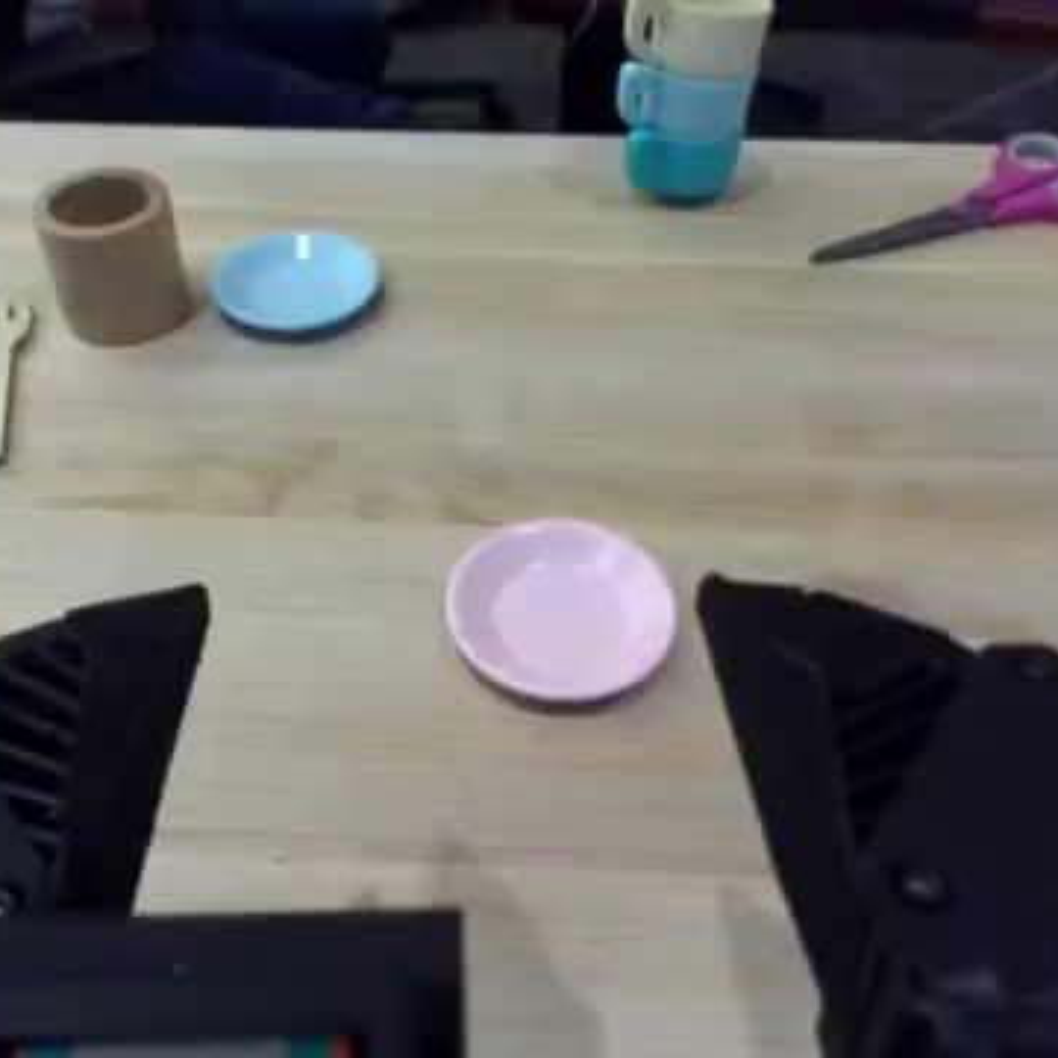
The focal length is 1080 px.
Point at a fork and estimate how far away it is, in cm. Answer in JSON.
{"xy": [4, 333], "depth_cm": 49.4}
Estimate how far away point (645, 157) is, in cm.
55.5
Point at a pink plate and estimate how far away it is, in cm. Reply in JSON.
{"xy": [559, 592], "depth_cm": 38.2}
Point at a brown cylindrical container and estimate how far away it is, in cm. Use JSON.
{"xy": [101, 210], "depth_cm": 48.9}
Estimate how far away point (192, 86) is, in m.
1.39
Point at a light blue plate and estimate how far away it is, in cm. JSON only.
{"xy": [298, 280], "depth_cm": 51.7}
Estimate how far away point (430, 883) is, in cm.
31.4
